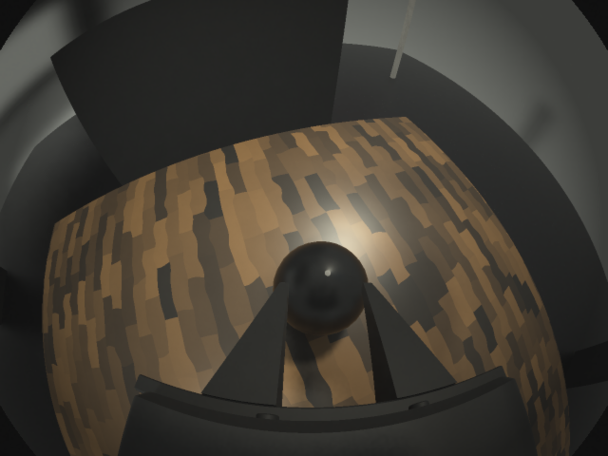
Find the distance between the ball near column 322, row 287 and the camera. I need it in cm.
12 cm.

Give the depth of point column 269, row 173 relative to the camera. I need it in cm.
25 cm.

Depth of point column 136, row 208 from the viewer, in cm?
22 cm.

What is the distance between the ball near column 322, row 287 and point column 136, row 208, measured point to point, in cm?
25 cm.

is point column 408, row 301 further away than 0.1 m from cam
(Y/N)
Y.

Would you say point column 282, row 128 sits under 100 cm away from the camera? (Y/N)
Y.

